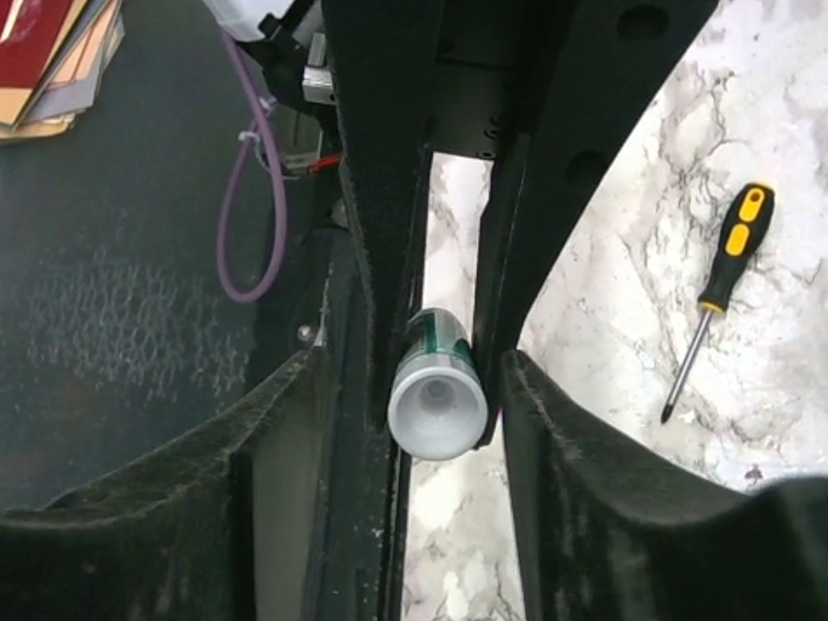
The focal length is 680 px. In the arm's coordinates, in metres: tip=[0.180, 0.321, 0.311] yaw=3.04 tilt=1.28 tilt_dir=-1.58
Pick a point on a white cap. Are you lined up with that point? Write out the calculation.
White cap: at (439, 406)
Where the gripper would land if lowered straight down: (411, 365)
Offset right in the picture ≈ 0.005 m
Offset up in the picture ≈ -0.009 m
Picture right, in the arm's axes = (cos(yaw), sin(yaw)) = (cos(3.04), sin(3.04)) = (-0.995, 0.101)
Picture up, in the arm's axes = (-sin(yaw), cos(yaw)) = (-0.101, -0.995)
Move = offset right * picture right + offset up * picture up = 0.005 * (-0.995, 0.101) + (-0.009) * (-0.101, -0.995) = (-0.004, 0.009) m
New position = tip + move = (0.180, 0.321) + (-0.004, 0.009) = (0.176, 0.330) m
Distance to move = sqrt((-0.004)^2 + 0.009^2) = 0.010 m
Lined up (within 0.02 m)? 0.010 < 0.02, so yes
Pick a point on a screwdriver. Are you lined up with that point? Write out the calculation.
Screwdriver: at (743, 228)
Where the gripper would land if lowered straight down: (411, 365)
Offset right in the picture ≈ 0.109 m
Offset up in the picture ≈ 0.143 m
Picture right, in the arm's axes = (cos(yaw), sin(yaw)) = (cos(3.04), sin(3.04)) = (-0.995, 0.101)
Picture up, in the arm's axes = (-sin(yaw), cos(yaw)) = (-0.101, -0.995)
Move = offset right * picture right + offset up * picture up = 0.109 * (-0.995, 0.101) + 0.143 * (-0.101, -0.995) = (-0.123, -0.131) m
New position = tip + move = (0.180, 0.321) + (-0.123, -0.131) = (0.057, 0.190) m
Distance to move = sqrt((-0.123)^2 + (-0.131)^2) = 0.180 m
Lined up (within 0.02 m)? 0.180 >= 0.02, so no
